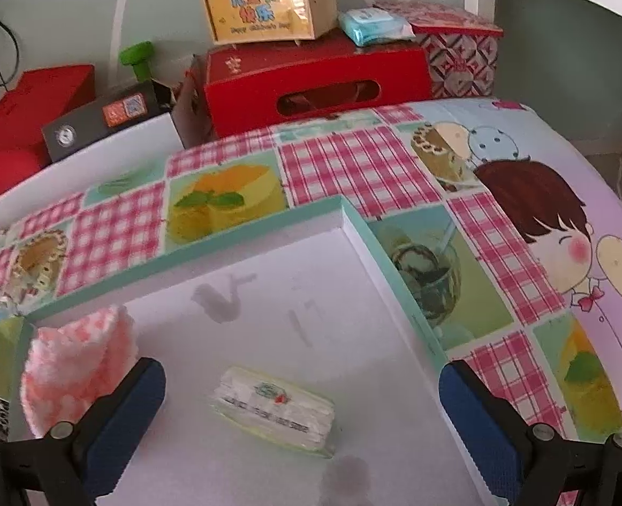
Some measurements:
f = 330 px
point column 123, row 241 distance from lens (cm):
27.7
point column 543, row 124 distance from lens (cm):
31.8
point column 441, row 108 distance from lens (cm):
35.3
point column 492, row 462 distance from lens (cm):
6.4
